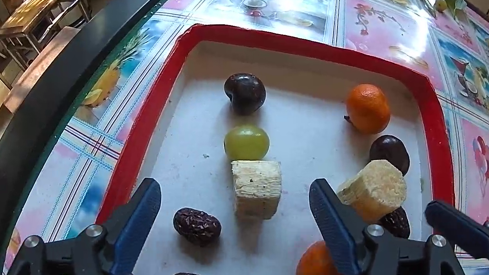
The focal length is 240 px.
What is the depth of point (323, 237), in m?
0.089
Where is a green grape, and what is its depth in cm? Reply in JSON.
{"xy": [246, 143], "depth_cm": 12.8}
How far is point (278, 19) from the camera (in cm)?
22.1
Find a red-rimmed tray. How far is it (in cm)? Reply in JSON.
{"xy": [144, 134], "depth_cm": 13.5}
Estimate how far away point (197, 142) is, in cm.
15.1
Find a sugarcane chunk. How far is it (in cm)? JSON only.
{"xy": [256, 189], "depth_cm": 10.8}
